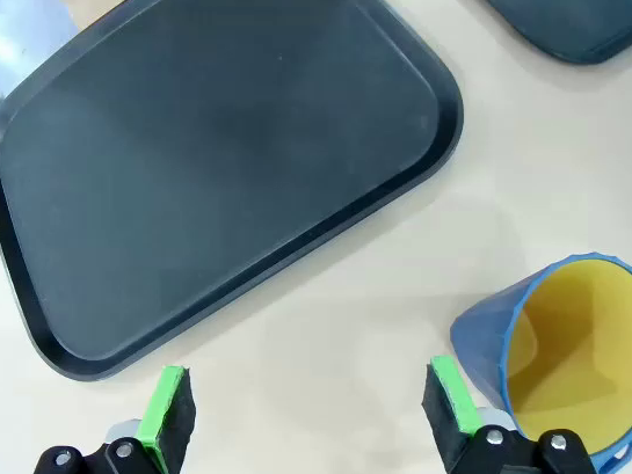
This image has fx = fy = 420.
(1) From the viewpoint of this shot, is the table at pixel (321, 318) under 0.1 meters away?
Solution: nope
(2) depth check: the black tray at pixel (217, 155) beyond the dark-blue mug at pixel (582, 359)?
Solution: yep
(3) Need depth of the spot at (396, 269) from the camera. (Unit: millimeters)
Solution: 251
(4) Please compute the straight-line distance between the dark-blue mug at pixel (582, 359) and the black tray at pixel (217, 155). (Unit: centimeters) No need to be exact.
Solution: 25
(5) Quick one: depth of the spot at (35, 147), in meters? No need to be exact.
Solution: 0.29
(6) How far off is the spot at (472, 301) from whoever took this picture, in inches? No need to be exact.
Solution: 10
